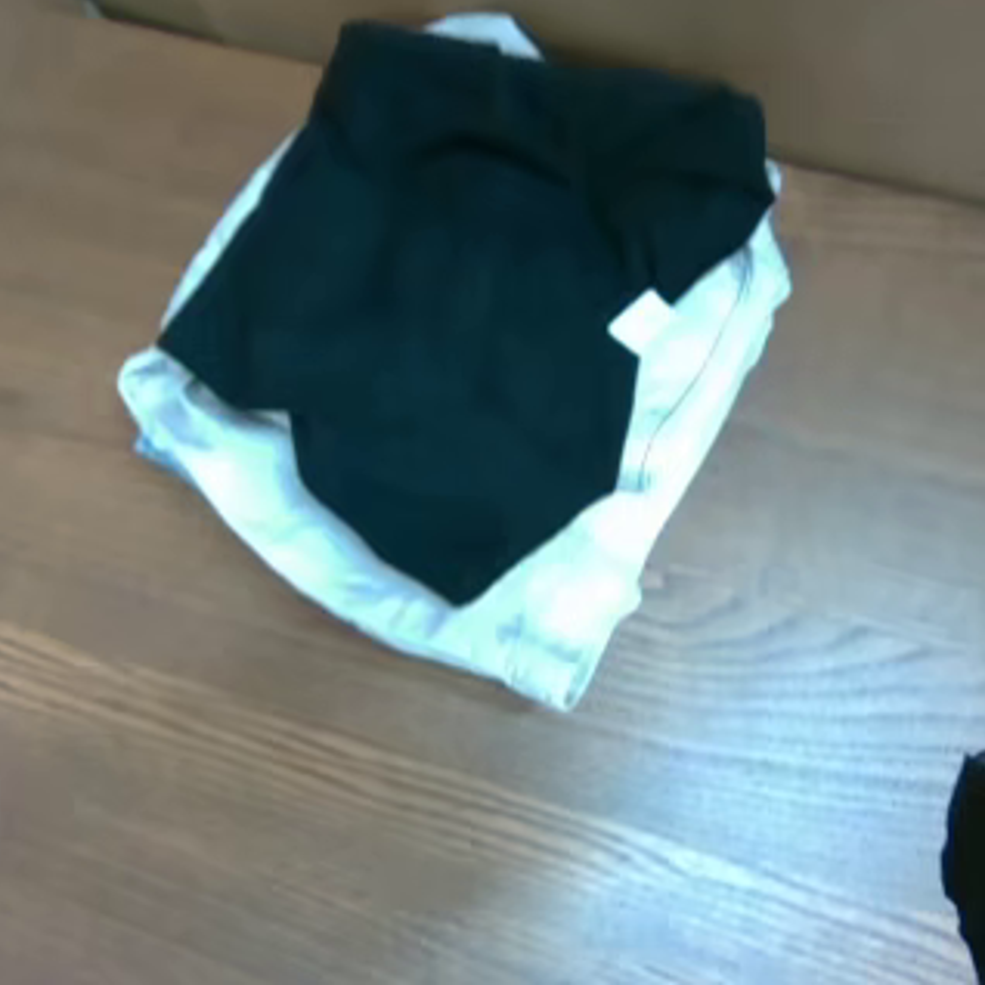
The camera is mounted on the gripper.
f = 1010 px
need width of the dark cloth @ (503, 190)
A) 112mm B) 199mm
B
